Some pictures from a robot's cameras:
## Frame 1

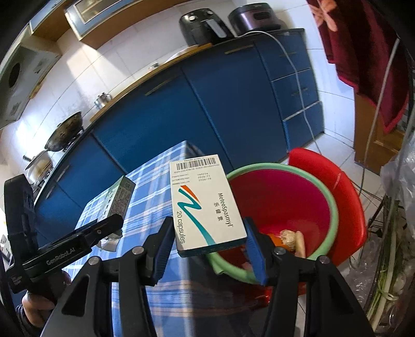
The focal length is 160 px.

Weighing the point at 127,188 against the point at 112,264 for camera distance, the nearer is the point at 112,264.
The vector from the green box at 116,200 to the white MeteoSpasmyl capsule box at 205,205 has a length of 5.2 in.
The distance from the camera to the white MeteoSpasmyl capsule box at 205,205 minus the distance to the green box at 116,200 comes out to -2.5 in.
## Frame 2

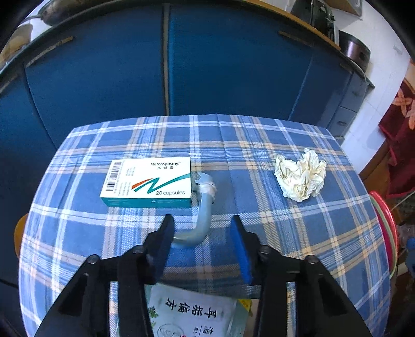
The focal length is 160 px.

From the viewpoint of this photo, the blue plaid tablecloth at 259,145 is 8.5 in away.
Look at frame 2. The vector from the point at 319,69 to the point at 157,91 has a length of 22.8 in.
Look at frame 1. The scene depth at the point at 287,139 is 34.4 in.
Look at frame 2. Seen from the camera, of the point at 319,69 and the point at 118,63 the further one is the point at 319,69.
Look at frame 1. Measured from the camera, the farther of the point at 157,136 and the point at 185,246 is the point at 157,136.
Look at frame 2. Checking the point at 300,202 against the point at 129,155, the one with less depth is the point at 300,202.
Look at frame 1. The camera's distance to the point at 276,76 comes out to 25.3 in.
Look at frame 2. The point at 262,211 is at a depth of 6.1 in.
